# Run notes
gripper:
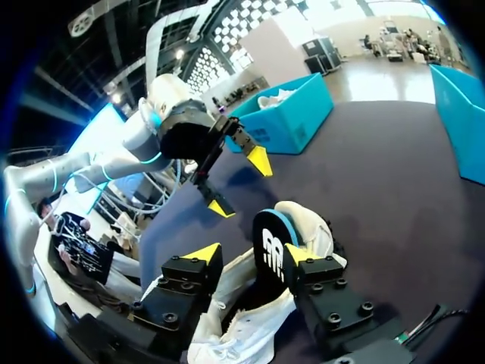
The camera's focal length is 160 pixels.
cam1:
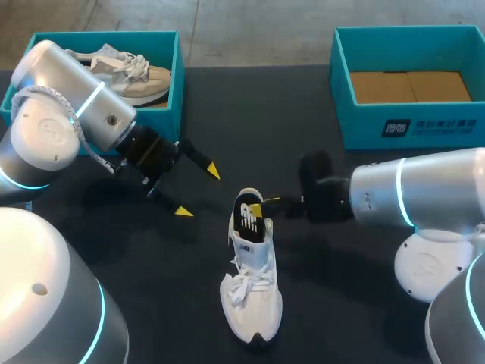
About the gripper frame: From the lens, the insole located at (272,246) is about 13.4cm away.
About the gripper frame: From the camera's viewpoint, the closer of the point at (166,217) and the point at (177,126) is the point at (177,126).
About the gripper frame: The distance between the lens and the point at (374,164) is 24.2cm.
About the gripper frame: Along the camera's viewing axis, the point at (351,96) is 224.8cm out.
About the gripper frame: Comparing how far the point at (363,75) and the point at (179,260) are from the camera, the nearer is the point at (179,260).
